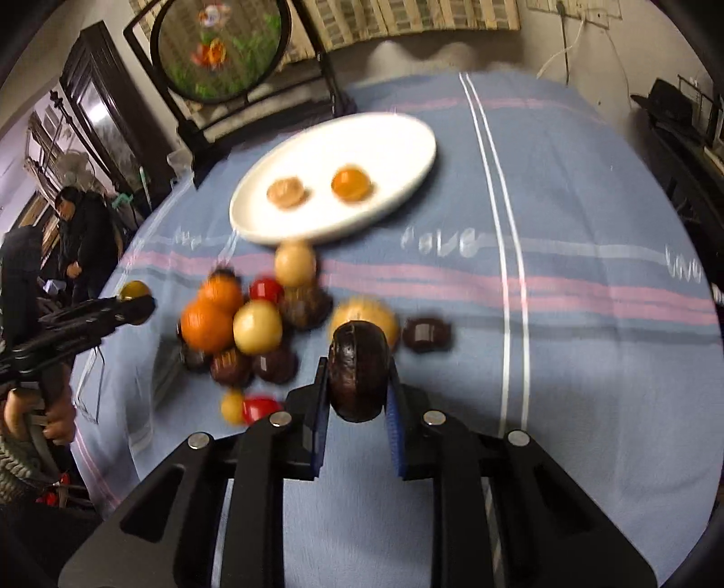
[request] From this vantage point, how far off is pixel 140,388? Reply in plain English.
[reply] Roughly 9.4 inches from the viewpoint.
[request] What's the z-distance of pixel 220,430 from the camera? Reply in plain English.
[reply] Approximately 7.3 inches.
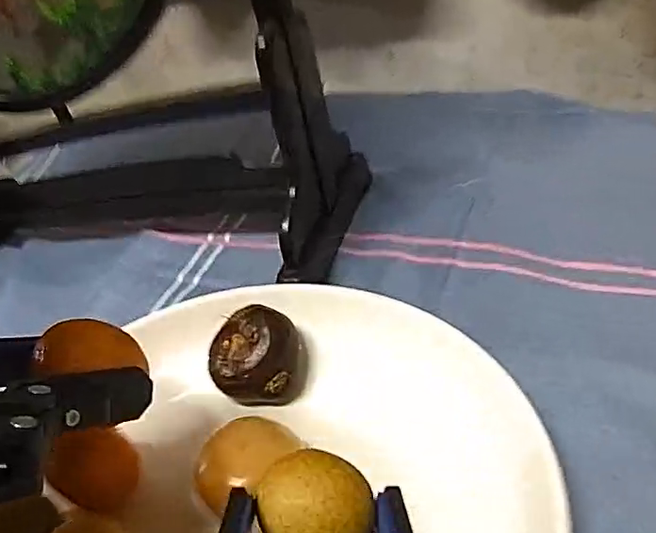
[request] From this vantage point, how far off is pixel 437,2? Reply in plain English.
[reply] Roughly 33.8 inches from the viewpoint.
[request] What's the z-distance of pixel 378,264 from the camera? Reply in plain English.
[reply] Approximately 12.7 inches.
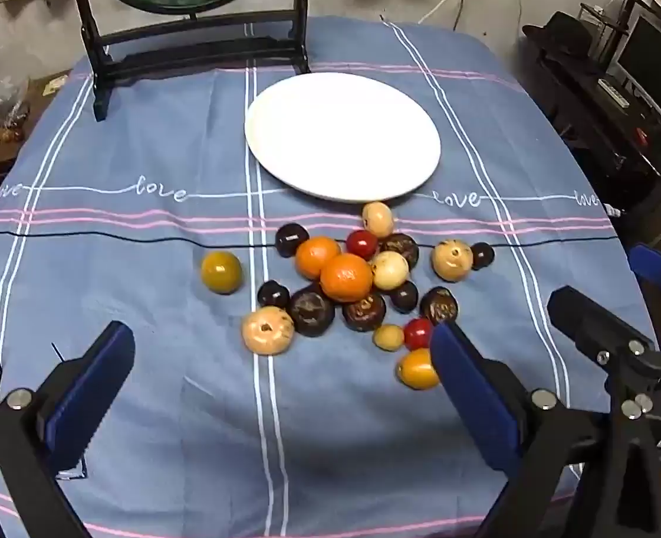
[request] From this vantage point, how far off is pixel 581,215? Reply in plain English.
[reply] Roughly 17.5 inches from the viewpoint.
[request] What's the z-distance of pixel 268,401 from the camera? Reply in plain English.
[reply] Approximately 11.8 inches.
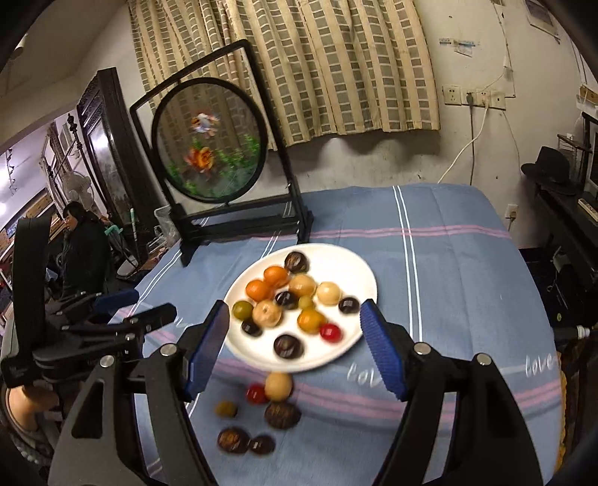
[request] From this vantage point, how far off is pixel 153,157? Reply in plain English.
[reply] Roughly 18.7 inches from the viewpoint.
[request] What's the z-distance of pixel 427,332 from the camera? Reply in plain English.
[reply] Approximately 10.2 inches.
